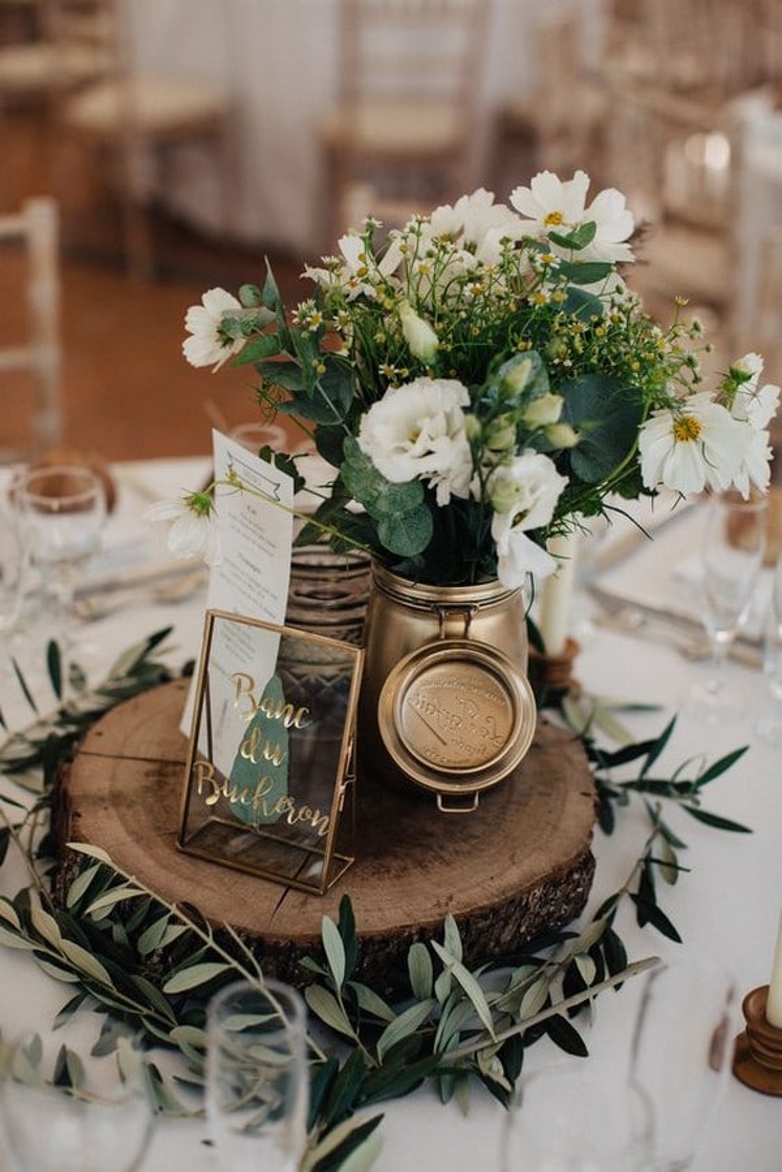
Q1. the depth at the gold canister lid located at (456, 716)? Measure in m.
A1. 1.29m.

Q2. which one is more distant the gold decorative sign located at (271, 752) or the white pillar candle located at (558, 594)
A2. The white pillar candle.

Q3. what's the real distance the tree stump slice located at (394, 848) to the gold decorative sign located at (271, 752)
Measure in m.
A3. 0.10m.

